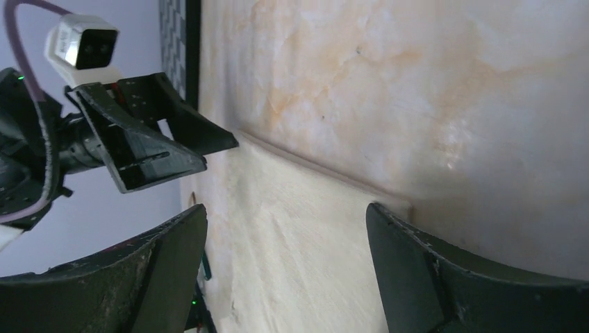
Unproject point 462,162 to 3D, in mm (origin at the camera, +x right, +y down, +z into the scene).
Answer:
(62, -2, 111)

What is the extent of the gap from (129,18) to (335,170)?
716 millimetres

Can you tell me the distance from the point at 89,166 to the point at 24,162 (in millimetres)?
56

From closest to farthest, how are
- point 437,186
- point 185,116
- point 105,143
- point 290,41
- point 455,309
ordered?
point 455,309 < point 437,186 < point 290,41 < point 105,143 < point 185,116

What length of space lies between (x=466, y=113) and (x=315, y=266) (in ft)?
0.478

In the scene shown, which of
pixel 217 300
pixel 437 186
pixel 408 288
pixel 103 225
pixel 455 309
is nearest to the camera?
pixel 455 309

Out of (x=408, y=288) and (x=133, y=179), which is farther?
(x=133, y=179)

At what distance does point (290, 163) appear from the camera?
0.227 metres

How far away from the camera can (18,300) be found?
0.151 ft

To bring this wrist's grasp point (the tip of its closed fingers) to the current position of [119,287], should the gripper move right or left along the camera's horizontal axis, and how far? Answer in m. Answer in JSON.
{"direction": "left", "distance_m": 0.038}

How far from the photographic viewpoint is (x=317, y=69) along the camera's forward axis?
188 millimetres

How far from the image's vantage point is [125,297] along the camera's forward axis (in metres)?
0.075

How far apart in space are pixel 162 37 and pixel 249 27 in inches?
19.15

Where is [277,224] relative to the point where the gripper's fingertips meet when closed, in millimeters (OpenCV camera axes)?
(-11, 29, 115)

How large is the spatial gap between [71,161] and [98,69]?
105mm

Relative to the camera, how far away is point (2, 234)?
32.9cm

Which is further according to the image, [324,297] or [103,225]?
[103,225]

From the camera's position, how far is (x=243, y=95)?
30.9 cm

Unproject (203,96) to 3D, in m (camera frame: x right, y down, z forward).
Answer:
(-0.140, -0.110, 0.460)

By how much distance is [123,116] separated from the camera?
0.858ft

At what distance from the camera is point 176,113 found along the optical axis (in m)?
0.331

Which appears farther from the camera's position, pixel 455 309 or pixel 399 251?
pixel 399 251

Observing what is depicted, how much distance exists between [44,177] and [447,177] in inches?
15.10

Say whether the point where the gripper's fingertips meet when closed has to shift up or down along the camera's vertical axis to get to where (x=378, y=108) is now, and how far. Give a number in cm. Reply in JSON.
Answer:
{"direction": "up", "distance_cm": 4.9}

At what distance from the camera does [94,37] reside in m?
0.273

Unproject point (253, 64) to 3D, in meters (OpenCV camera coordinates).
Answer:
(-0.039, -0.097, 0.278)

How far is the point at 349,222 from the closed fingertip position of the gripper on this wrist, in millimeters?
45
